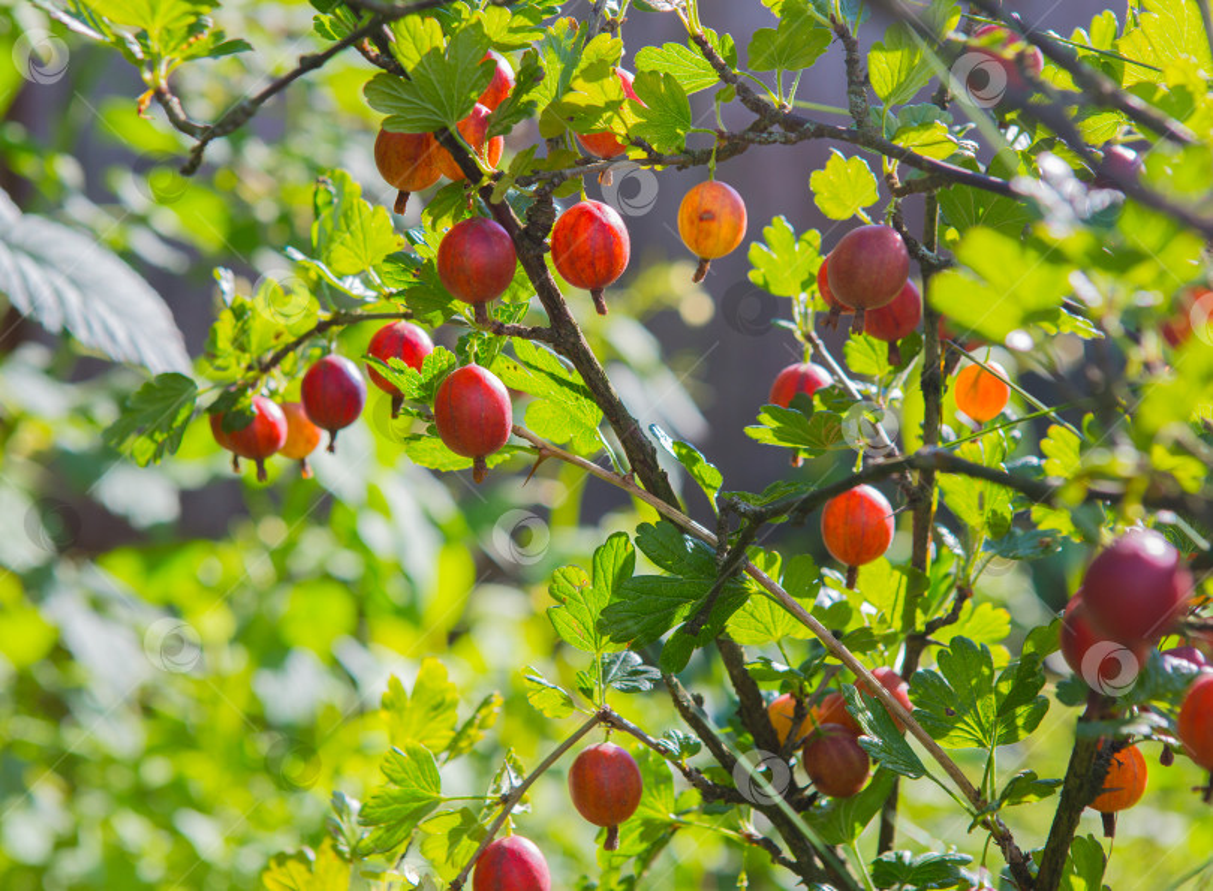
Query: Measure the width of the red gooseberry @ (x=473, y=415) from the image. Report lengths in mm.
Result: It's about 18 mm across.
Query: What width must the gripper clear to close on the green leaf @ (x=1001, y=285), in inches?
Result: That'd be about 0.9 in.
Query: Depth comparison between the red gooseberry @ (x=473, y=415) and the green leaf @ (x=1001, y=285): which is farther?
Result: It's the red gooseberry.
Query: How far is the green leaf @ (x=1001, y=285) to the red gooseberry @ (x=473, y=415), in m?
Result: They're about 0.134 m apart.
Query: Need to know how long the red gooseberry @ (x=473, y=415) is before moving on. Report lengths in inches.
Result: Looks like 1.0 in.
